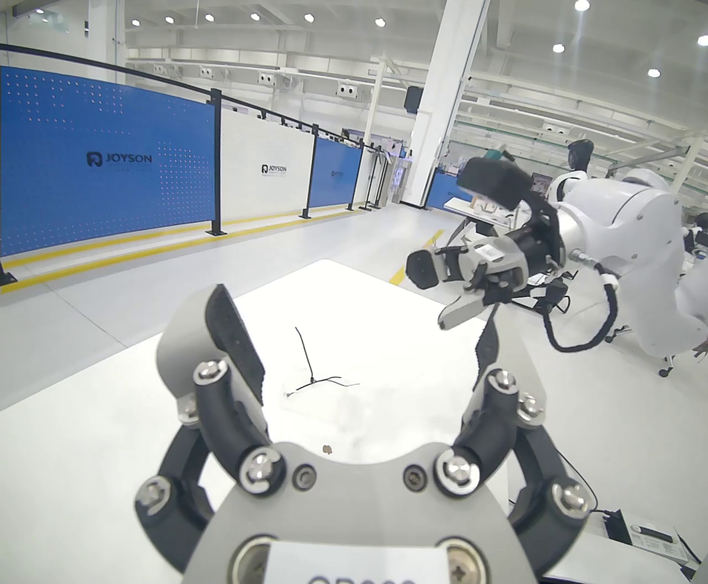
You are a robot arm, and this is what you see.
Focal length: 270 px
In the depth comparison of the point at 622,245 and the point at 373,139, the closer one is the point at 622,245.
Behind the point at 521,356, at a greater camera distance, sits the point at 619,350, by 2.0m.
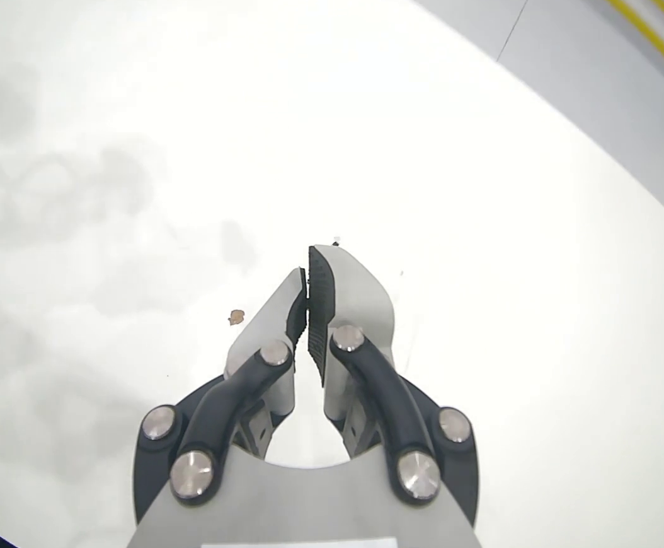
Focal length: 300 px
In the depth comparison of the point at 230,404 and the point at 459,346, the closer one is the point at 230,404.
Behind the point at 85,208, at a greater camera distance, sits the point at 620,123, by 0.8m.
